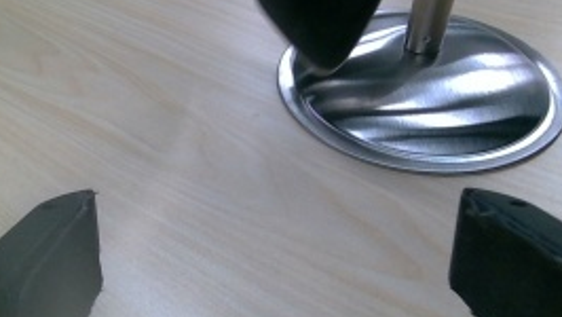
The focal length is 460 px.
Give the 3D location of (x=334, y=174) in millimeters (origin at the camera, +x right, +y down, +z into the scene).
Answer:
(24, 7, 211)

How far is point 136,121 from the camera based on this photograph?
0.24 m

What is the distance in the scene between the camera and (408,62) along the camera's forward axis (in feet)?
0.84

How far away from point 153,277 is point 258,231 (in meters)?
0.05

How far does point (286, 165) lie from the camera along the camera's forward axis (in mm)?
215

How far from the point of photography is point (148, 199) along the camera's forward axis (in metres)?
0.20

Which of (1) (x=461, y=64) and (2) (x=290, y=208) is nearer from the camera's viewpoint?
(2) (x=290, y=208)

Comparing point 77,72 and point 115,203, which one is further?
point 77,72

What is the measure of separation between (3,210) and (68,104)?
77 mm

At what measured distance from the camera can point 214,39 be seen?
0.30 metres

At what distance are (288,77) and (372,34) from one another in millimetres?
60

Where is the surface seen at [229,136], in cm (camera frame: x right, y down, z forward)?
(-2.6, -1.1, 22.9)

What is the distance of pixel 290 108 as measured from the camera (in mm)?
242

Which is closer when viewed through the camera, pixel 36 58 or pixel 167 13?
pixel 36 58

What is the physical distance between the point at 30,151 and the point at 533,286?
0.723 ft

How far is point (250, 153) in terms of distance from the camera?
0.721 ft

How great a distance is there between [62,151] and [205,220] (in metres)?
0.09

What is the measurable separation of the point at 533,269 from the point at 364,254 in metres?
0.10

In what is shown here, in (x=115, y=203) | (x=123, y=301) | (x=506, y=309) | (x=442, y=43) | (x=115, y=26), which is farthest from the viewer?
(x=115, y=26)

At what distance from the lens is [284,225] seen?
189mm

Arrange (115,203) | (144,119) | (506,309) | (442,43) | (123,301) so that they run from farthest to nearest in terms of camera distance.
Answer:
(442,43), (144,119), (115,203), (123,301), (506,309)

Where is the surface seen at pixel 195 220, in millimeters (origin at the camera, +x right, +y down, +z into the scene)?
(-36, 26, 190)

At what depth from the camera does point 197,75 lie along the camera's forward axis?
0.27m
